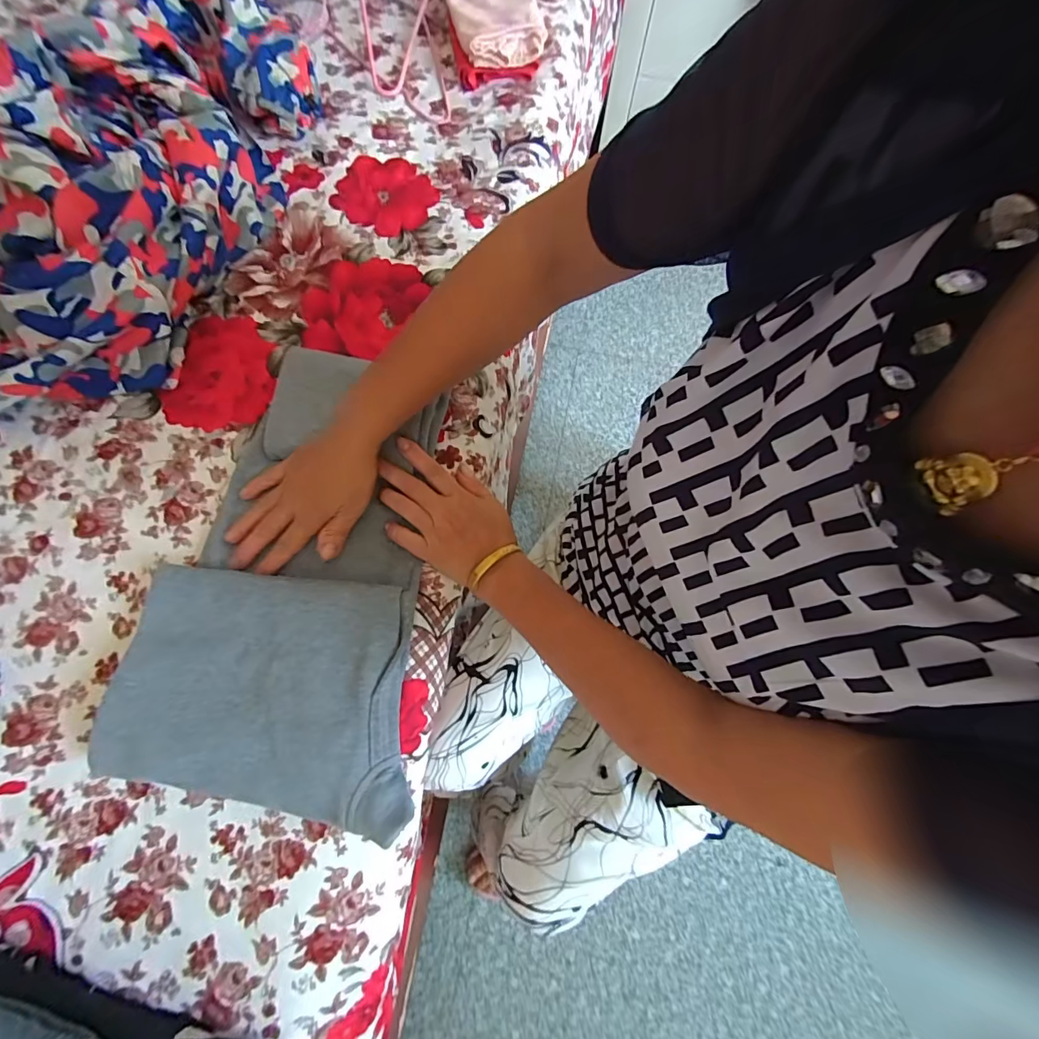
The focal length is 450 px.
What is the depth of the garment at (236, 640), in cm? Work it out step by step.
Edges: (295, 347), (295, 817)
Physical span ≈ 40.2 cm
Apparent span = 817 - 347 = 470 px
Distance = focal length * physical span / apparent span = 450 * 40.2 / 470 = 38.5 cm
